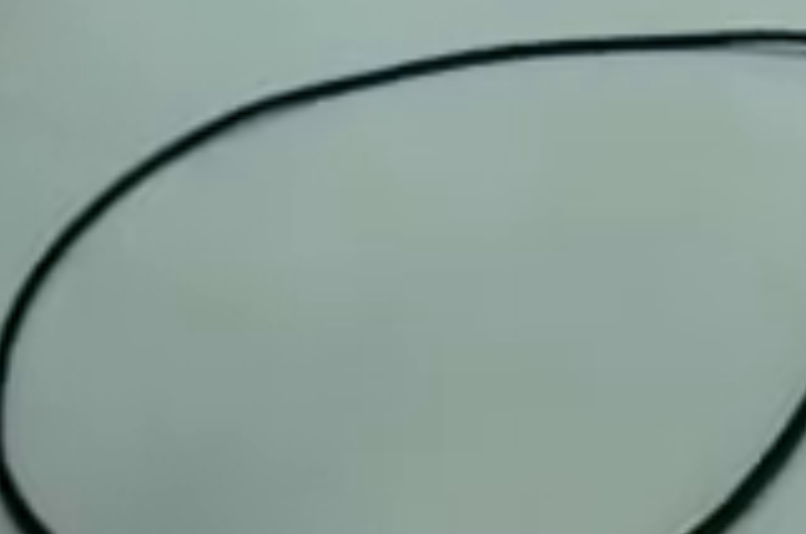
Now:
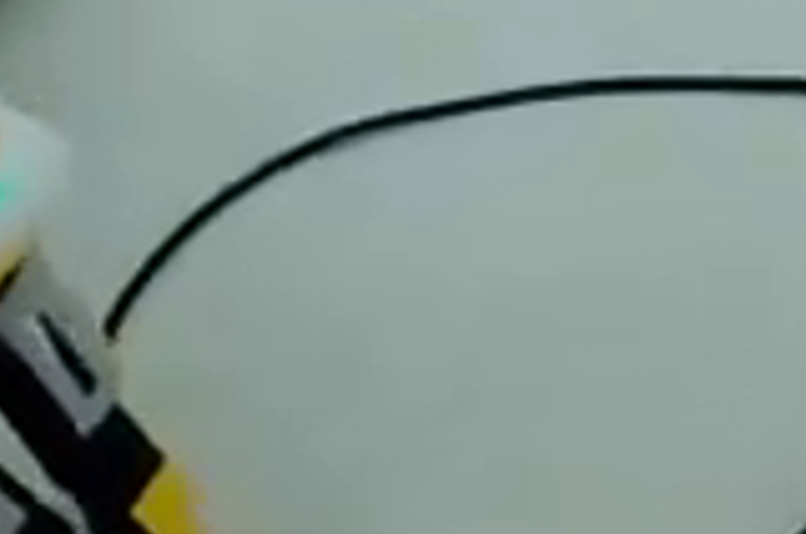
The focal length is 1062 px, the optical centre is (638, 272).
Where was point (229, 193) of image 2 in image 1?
[131, 179]
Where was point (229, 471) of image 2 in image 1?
[144, 451]
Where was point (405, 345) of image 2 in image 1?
[317, 321]
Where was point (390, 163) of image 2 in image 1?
[293, 142]
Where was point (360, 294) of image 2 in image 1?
[269, 274]
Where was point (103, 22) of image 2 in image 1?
[0, 26]
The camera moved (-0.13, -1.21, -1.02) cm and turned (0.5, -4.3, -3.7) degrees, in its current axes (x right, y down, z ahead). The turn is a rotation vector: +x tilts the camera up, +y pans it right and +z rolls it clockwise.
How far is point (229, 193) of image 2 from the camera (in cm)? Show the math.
In image 1: (131, 179)
Lens distortion: too large to triangulate
Estimated depth ≈ 43.7 cm
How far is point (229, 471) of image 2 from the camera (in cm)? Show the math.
In image 1: (144, 451)
Lens distortion: too large to triangulate
Estimated depth ≈ 32.8 cm
